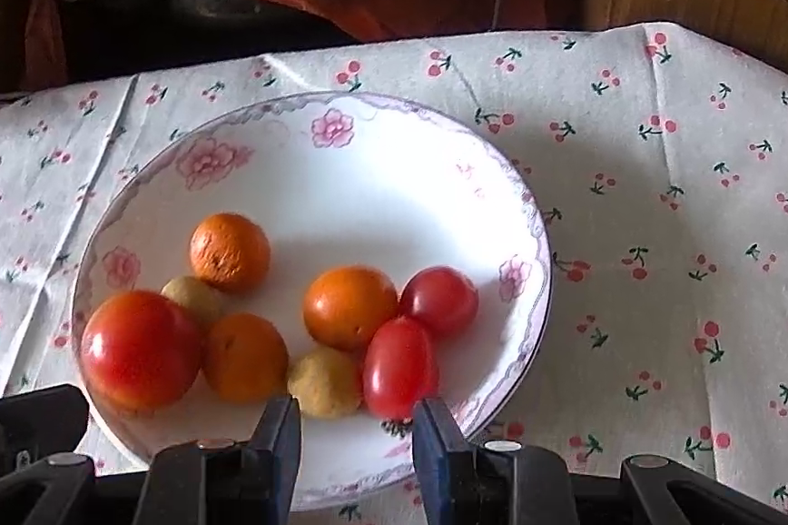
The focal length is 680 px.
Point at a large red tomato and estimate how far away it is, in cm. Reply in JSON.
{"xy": [141, 348], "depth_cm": 21.7}
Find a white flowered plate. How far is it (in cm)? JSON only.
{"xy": [394, 152], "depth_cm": 29.5}
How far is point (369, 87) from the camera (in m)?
0.341
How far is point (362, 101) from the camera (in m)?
0.297
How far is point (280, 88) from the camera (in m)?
0.357
